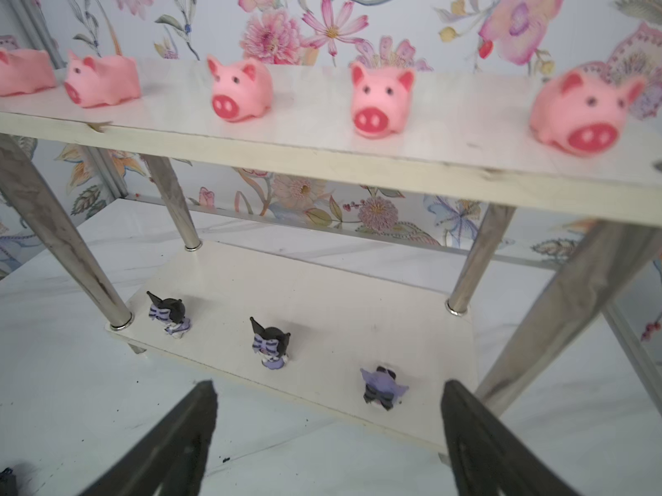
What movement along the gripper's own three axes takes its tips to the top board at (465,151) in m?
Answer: right by 0.069, up by 0.061 and forward by 0.074
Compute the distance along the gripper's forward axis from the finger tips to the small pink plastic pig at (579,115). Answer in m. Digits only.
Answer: 0.066
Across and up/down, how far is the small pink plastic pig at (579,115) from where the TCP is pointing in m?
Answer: right by 0.110 and up by 0.077
